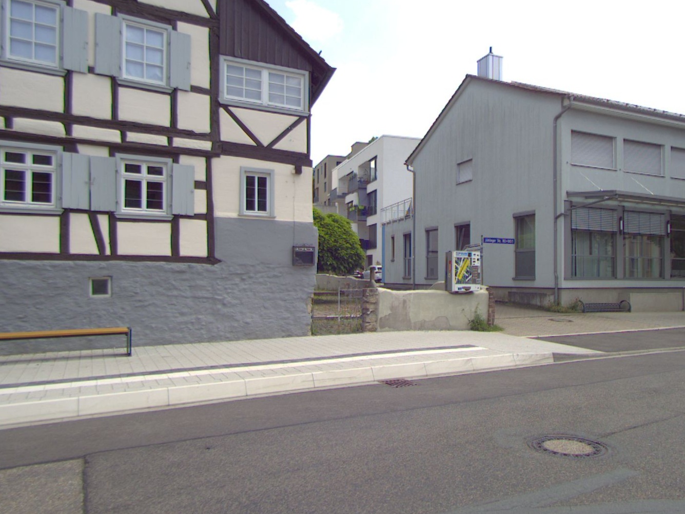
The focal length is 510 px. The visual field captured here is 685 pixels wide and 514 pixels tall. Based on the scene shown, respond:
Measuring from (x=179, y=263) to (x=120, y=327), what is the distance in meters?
1.80

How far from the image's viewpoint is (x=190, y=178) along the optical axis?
10.6 meters

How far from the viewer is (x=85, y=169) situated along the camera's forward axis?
964cm

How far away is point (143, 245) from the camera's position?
10090 mm

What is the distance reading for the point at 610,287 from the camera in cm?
2044

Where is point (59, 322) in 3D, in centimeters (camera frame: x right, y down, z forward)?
(-514, 115, 945)

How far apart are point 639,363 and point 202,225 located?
28.7 feet

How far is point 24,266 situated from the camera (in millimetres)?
9194

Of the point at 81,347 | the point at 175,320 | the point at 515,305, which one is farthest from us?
the point at 515,305

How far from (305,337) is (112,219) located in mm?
4412

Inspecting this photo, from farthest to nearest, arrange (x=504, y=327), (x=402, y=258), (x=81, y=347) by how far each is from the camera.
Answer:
(x=402, y=258)
(x=504, y=327)
(x=81, y=347)

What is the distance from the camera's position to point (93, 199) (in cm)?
969

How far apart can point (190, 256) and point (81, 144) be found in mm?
2785

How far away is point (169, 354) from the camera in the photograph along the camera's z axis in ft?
29.7

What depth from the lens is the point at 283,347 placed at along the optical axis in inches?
374

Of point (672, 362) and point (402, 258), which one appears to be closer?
point (672, 362)

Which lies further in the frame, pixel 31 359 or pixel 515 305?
pixel 515 305

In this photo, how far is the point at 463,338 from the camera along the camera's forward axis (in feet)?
35.1

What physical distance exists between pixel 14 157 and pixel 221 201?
12.0 ft

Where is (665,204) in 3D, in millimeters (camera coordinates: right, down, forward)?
(14251, -2228, 21708)

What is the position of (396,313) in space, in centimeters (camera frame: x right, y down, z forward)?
(136, 136, 1261)

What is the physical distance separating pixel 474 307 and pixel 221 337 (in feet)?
22.4
